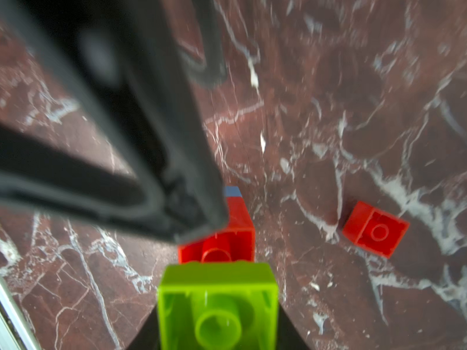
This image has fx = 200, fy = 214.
For the next grasp on the red block at x=374, y=230, shift left or shift right? Answer: right
Give me the depth of the red block at x=374, y=230. Report lengths in inches. Answer: 6.3
